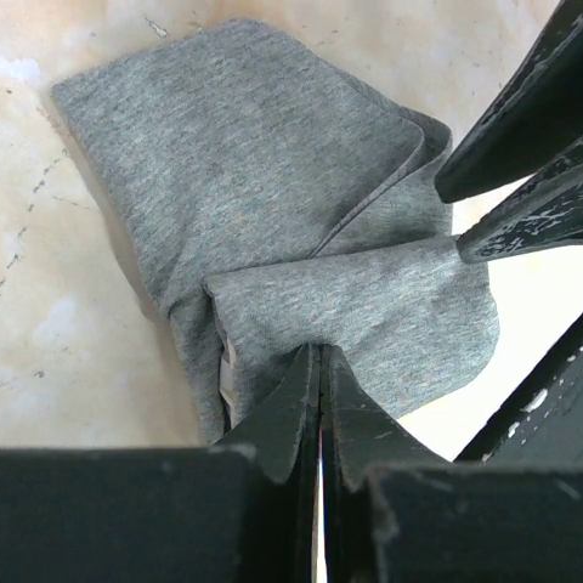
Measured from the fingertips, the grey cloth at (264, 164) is 0.059 m away.
